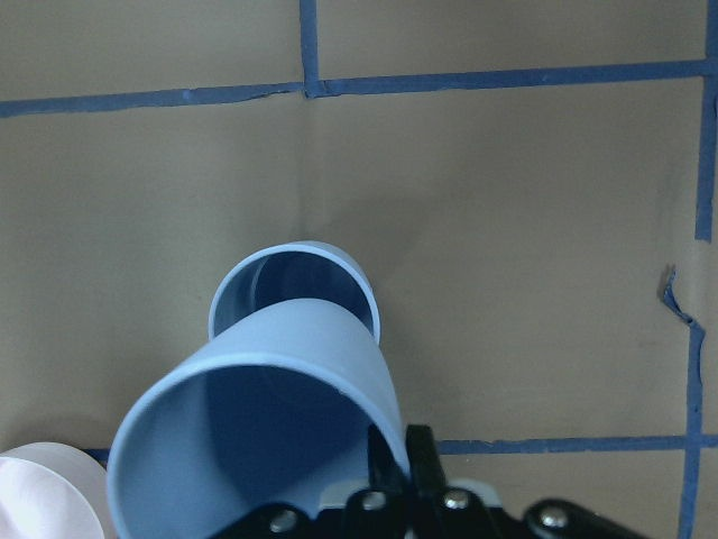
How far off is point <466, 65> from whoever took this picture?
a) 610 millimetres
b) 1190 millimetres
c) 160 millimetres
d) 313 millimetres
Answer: d)
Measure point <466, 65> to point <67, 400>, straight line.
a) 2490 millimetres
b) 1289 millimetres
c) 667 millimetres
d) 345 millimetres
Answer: d)
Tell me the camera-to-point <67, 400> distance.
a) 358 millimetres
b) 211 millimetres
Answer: a)
